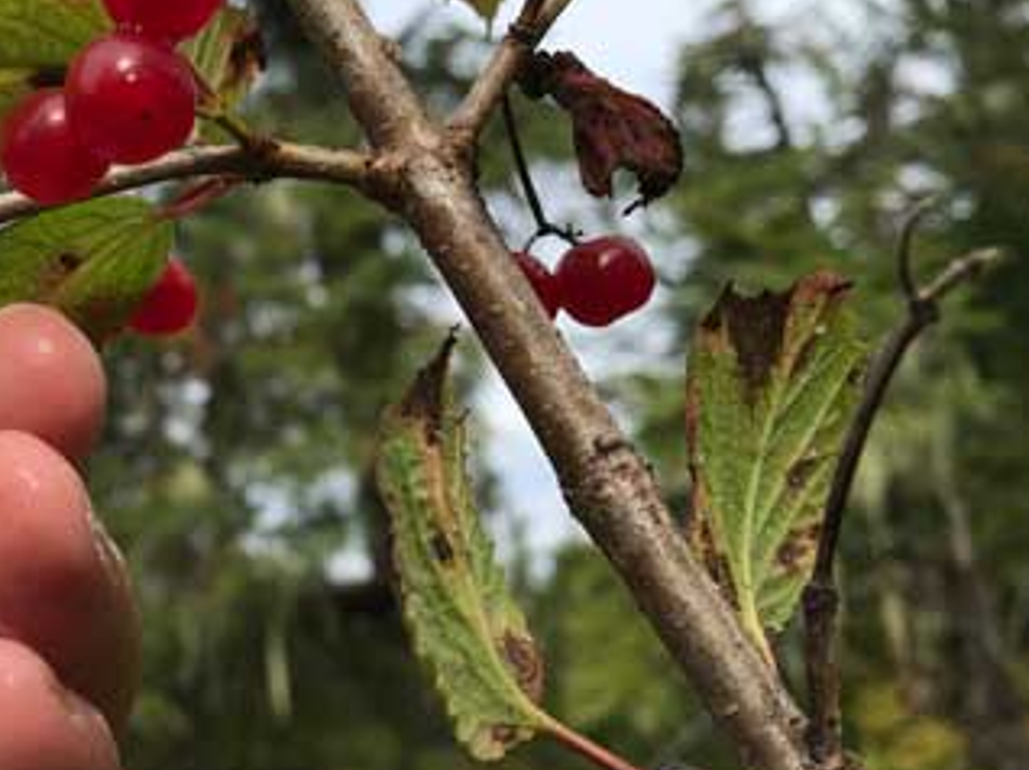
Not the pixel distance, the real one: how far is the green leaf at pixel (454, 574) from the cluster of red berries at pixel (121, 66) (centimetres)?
approx 5.2 centimetres
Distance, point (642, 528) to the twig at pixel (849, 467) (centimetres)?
1.8 centimetres
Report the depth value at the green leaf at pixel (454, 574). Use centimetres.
22.9 centimetres, roughly.
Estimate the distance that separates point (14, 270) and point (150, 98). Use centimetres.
4.1 centimetres
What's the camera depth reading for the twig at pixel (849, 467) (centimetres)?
Around 19.5 centimetres.
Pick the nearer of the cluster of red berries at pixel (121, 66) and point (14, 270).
The cluster of red berries at pixel (121, 66) is nearer.
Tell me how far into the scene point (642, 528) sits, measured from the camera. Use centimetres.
Roughly 20.6 centimetres.
